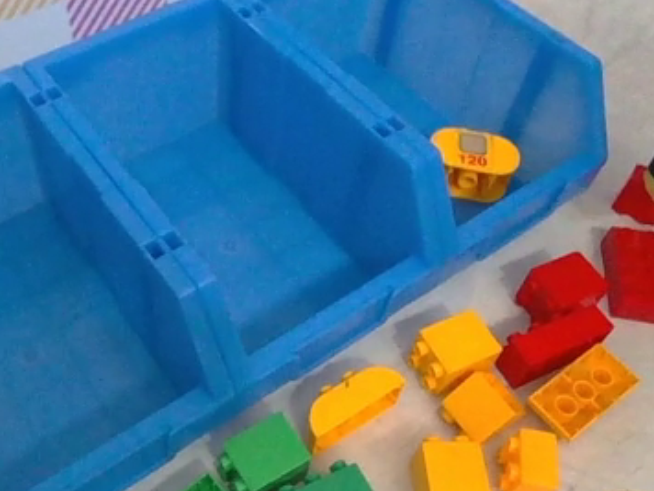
The estimated depth of the point at [395, 453] from the camera is 17 inches.
Along the camera's viewing axis, the point at [186, 45] is 20 inches out.
Relative to the camera, the point at [423, 100] is deeper than the point at [125, 234] by 10 inches.
